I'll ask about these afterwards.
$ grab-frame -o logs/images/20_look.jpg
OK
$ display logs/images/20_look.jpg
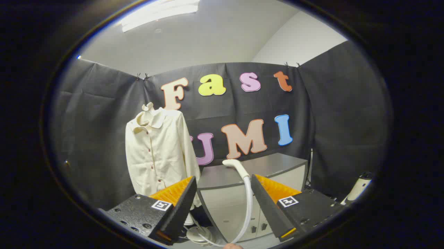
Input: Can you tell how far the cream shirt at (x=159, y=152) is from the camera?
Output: About 45.7cm.
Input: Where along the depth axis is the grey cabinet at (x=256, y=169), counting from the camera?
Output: About 49.0cm.
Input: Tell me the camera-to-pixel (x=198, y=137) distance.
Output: About 84.7cm.
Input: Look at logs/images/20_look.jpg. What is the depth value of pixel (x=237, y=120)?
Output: About 86.4cm.
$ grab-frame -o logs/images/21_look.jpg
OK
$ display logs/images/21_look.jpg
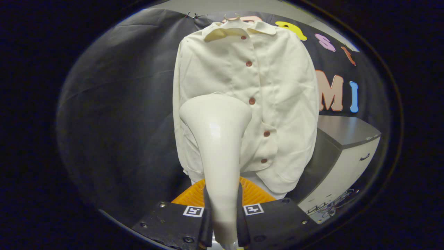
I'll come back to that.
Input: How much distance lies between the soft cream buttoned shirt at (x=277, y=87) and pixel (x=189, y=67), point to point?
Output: About 20.2cm.
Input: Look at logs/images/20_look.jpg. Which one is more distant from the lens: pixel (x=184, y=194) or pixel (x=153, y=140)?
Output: Pixel (x=153, y=140).
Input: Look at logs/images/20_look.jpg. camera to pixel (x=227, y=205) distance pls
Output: About 35.5cm.
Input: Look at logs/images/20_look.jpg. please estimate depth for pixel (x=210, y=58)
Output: About 170.4cm.
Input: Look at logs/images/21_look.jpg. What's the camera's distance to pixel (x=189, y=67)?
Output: About 21.1cm.
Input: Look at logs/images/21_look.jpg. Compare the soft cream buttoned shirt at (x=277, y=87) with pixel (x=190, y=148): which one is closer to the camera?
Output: The soft cream buttoned shirt at (x=277, y=87).
